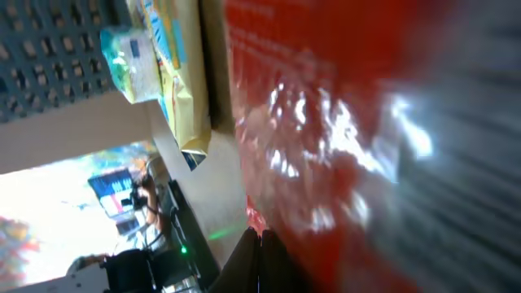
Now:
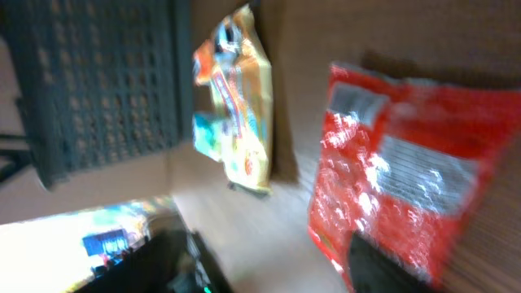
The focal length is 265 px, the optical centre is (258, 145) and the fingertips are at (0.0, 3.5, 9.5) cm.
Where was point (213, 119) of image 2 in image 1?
[114, 33]
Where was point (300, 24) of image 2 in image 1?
out of view
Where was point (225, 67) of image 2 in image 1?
out of view
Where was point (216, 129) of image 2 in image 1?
[118, 50]
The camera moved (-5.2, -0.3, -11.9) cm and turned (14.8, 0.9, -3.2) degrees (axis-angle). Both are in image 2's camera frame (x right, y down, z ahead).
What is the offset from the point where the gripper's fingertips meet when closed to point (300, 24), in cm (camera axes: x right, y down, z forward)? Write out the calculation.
Same point in image 1: out of view, so can't triangulate
Estimated depth ~ 23.4 cm
Right of the camera = (x - centre x) * depth / focal length = (300 - 258) * 23.4 / 265 = 3.7 cm
Down from the camera = (y - centre y) * depth / focal length = (24 - 145) * 23.4 / 265 = -10.7 cm
From the fingertips = (right, down, depth) - fingertips = (3.7, -10.7, 23.4) - (0.0, 3.5, 9.5) = (3.7, -14.2, 13.9) cm
If I closed now, would that point be between the fingertips? no
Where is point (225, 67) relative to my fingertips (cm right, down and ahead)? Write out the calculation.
Same point in image 1: out of view, so can't triangulate
Estimated depth ~ 29.2 cm
Right of the camera = (x - centre x) * depth / focal length = (225 - 258) * 29.2 / 265 = -3.6 cm
Down from the camera = (y - centre y) * depth / focal length = (67 - 145) * 29.2 / 265 = -8.6 cm
From the fingertips = (right, down, depth) - fingertips = (-3.6, -8.6, 29.2) - (0.0, 3.5, 9.5) = (-3.6, -12.1, 19.7) cm
If I closed now, would that point be between the fingertips? no
